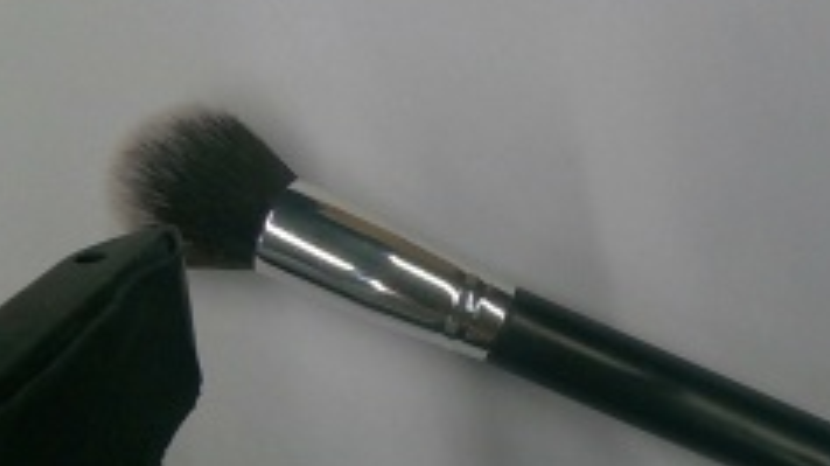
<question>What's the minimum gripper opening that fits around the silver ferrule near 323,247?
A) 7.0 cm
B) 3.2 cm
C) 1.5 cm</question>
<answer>C</answer>
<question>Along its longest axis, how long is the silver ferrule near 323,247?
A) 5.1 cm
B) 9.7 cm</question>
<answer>A</answer>
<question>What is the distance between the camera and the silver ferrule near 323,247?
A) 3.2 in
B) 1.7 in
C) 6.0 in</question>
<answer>C</answer>
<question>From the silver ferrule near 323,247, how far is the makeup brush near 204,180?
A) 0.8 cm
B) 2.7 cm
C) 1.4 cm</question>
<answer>B</answer>
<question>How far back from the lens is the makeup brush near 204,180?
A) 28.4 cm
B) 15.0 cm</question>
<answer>B</answer>
